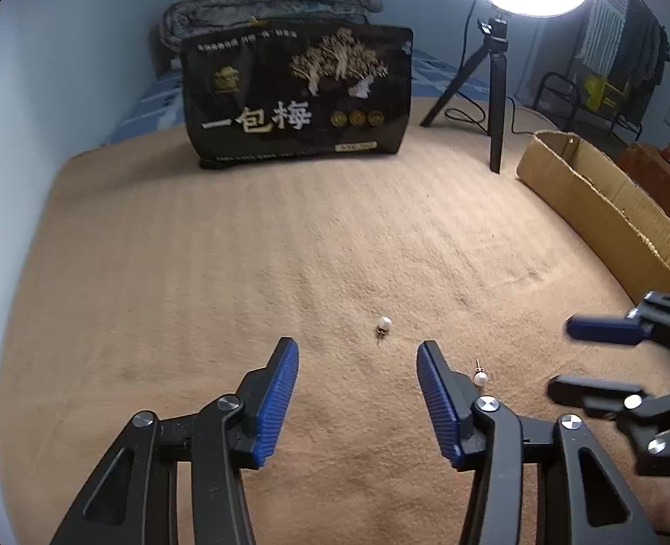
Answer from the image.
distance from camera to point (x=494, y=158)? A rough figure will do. It's about 319 mm away.
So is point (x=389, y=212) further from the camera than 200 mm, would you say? Yes
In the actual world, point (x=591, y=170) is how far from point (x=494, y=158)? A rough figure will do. Around 188 mm.
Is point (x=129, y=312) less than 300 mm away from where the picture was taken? Yes
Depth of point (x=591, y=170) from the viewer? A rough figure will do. 307 mm from the camera.
